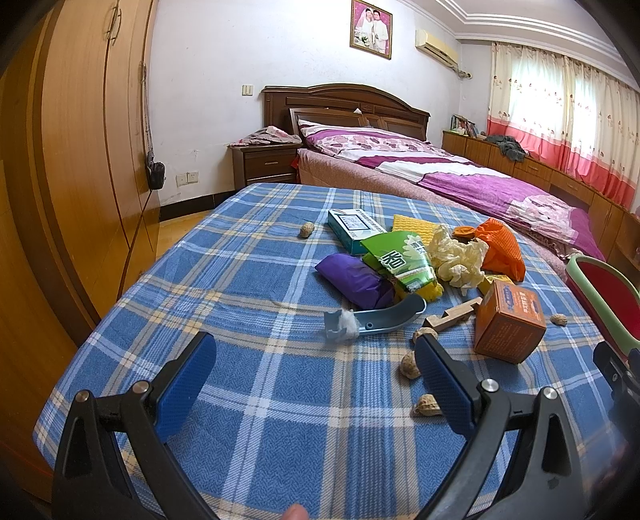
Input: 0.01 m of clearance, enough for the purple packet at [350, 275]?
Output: no
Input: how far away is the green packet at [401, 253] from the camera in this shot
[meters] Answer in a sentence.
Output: The z-distance from the camera to the green packet at [401, 253] is 0.186 m.
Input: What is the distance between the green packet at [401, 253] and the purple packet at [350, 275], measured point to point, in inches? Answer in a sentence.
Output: Taking depth into account, the green packet at [401, 253] and the purple packet at [350, 275] are 1.8 in apart.
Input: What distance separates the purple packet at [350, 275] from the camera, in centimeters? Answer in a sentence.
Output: The camera sees the purple packet at [350, 275] at a depth of 20.1 cm.
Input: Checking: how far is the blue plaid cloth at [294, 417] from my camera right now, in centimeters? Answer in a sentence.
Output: From where the picture was taken, the blue plaid cloth at [294, 417] is about 11.8 cm away.
